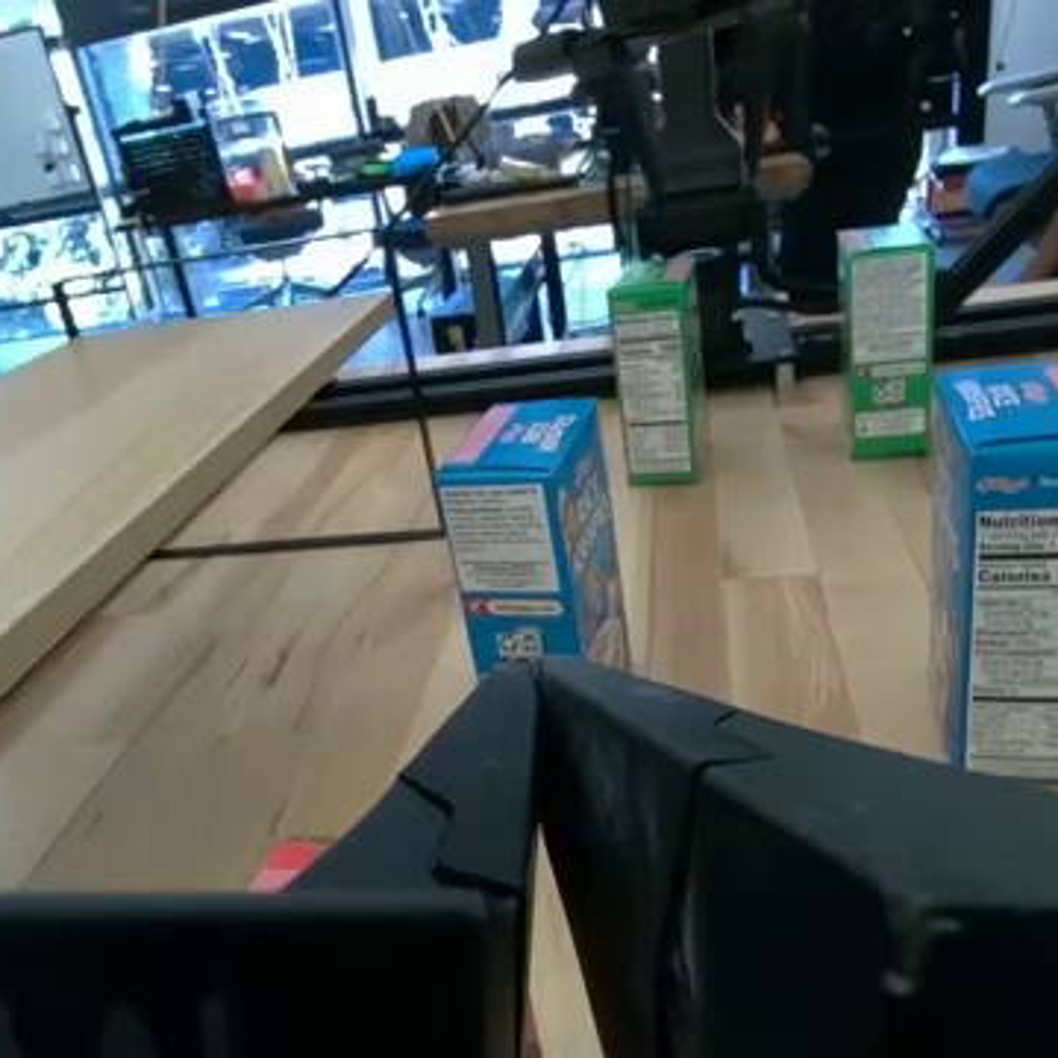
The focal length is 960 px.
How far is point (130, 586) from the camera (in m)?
0.60
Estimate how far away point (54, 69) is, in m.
3.37
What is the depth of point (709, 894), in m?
0.05
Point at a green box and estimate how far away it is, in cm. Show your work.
Pixel: (886, 254)
Endpoints: (886, 228), (896, 454)
Size in pixels = √((896 − 886)² + (454 − 228)²) = 226 px
Physical size ≈ 12.7 cm
Distance from the camera = focal length × physical size ÷ size in pixels = 960 × 12.7 ÷ 226 = 53.9 cm
